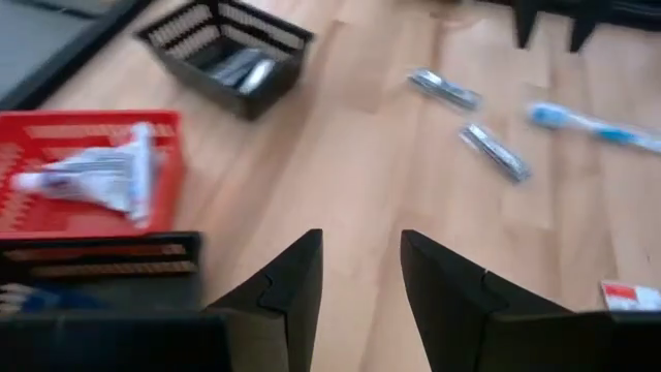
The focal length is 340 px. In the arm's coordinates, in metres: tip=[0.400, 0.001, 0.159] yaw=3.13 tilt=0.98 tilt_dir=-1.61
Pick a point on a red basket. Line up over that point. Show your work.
Red basket: at (42, 134)
Where the gripper would land: (339, 346)
Gap right in the picture ≈ -0.255 m
Gap up in the picture ≈ 0.155 m
Picture right, in the arm's axes = (cos(yaw), sin(yaw)) = (cos(3.13), sin(3.13)) = (-1.000, 0.012)
Picture up, in the arm's axes = (-sin(yaw), cos(yaw)) = (-0.012, -1.000)
Move = gap right × picture right + gap up × picture up = -0.255 × (-1.000, 0.012) + 0.155 × (-0.012, -1.000) = (0.253, -0.158) m
Goal = tip + move = (0.400, 0.001) + (0.253, -0.158) = (0.653, -0.157) m
Distance to move = √(0.253² + (-0.158)²) = 0.298 m
Lined up to begin with (within 0.02 m)? 0.298 ≥ 0.02, so no
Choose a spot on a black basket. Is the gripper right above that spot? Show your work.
Black basket: at (214, 27)
Where the gripper would land: (339, 346)
Gap right in the picture ≈ -0.150 m
Gap up in the picture ≈ 0.346 m
Picture right, in the arm's axes = (cos(yaw), sin(yaw)) = (cos(3.13), sin(3.13)) = (-1.000, 0.012)
Picture up, in the arm's axes = (-sin(yaw), cos(yaw)) = (-0.012, -1.000)
Move = gap right × picture right + gap up × picture up = -0.150 × (-1.000, 0.012) + 0.346 × (-0.012, -1.000) = (0.146, -0.348) m
Goal = tip + move = (0.400, 0.001) + (0.146, -0.348) = (0.546, -0.347) m
Distance to move = √(0.146² + (-0.348)²) = 0.377 m
Lined up (within 0.02 m)? 0.377 ≥ 0.02, so no
